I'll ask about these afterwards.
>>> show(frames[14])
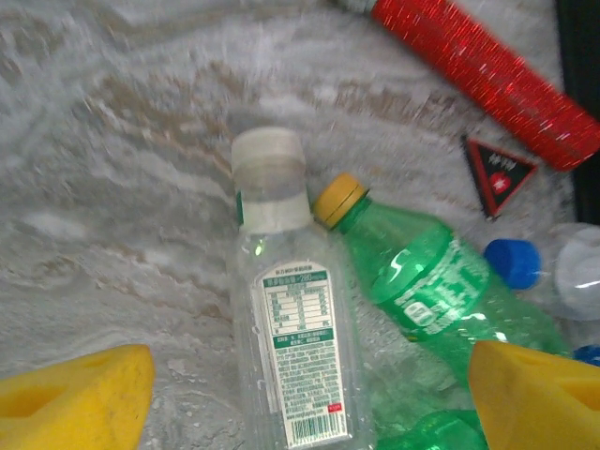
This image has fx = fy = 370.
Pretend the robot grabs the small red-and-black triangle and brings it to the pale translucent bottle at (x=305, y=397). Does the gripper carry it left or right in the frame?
left

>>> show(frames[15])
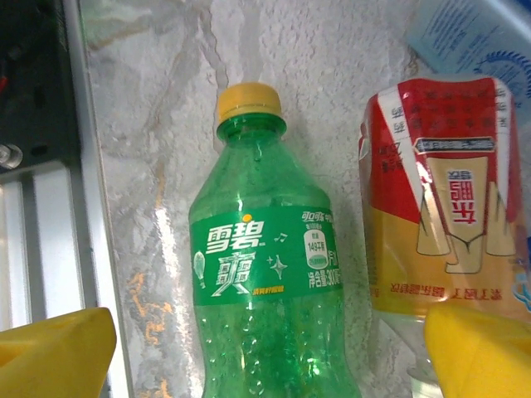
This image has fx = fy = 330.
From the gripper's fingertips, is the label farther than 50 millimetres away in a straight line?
nope

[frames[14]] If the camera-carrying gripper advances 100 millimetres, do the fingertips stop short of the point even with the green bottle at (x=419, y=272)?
nope

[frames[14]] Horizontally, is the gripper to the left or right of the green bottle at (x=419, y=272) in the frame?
left

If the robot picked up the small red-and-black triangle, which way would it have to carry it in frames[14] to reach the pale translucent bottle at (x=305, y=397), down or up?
down

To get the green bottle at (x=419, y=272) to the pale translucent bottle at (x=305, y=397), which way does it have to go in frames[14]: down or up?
down

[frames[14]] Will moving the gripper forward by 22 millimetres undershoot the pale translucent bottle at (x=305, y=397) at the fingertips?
yep

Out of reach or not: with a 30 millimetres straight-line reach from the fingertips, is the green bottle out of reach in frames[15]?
nope

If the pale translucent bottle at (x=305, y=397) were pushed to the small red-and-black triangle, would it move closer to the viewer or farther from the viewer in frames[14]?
farther

